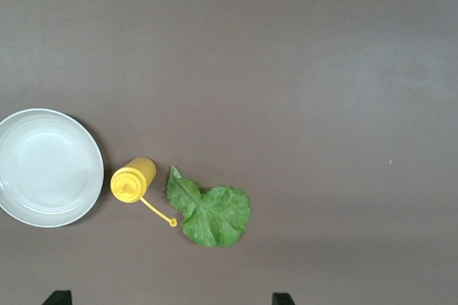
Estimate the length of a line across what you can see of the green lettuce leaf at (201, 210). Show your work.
True size ≈ 13.9 cm
Edge pixels: (169, 199), (245, 225)
Apparent size = √((245 − 169)² + (225 − 199)²) = 80 px
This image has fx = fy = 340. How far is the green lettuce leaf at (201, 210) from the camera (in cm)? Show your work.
Depth = focal length × true size ÷ apparent size = 340 × 13.9 ÷ 80 = 59.1 cm
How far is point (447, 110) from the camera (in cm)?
57.2
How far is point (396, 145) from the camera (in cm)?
58.1
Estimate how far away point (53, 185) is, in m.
0.58
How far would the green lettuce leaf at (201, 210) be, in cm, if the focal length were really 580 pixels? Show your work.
Depth = focal length × true size ÷ apparent size = 580 × 13.9 ÷ 80 = 100.8 cm
